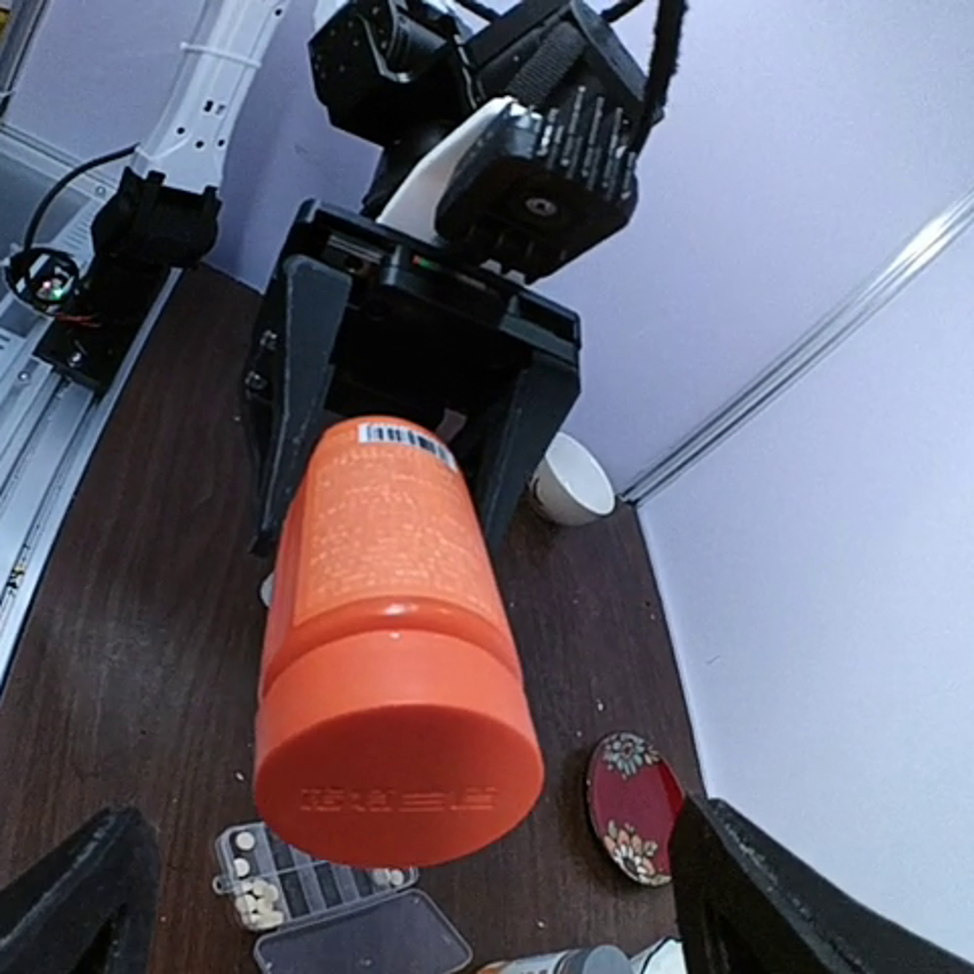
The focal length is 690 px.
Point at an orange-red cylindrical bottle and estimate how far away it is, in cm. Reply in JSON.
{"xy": [396, 755], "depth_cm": 10.6}
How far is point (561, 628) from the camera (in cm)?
69.4
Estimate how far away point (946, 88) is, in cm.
55.3
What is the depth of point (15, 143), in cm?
60.9
